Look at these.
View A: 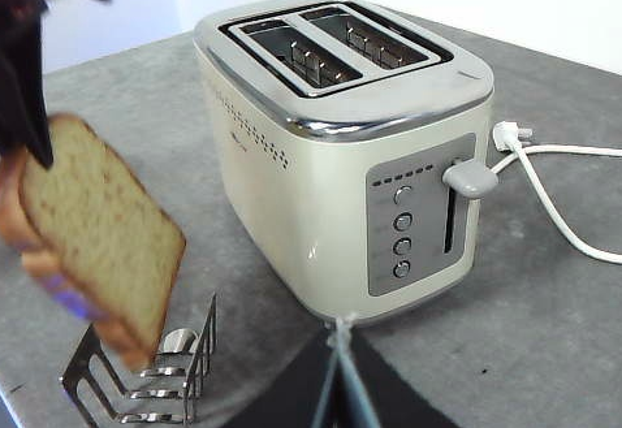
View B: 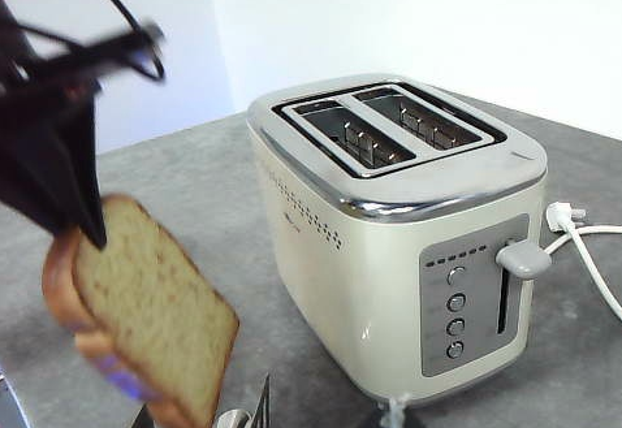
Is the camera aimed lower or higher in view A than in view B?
lower

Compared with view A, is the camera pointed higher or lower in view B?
higher

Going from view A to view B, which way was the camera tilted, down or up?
up

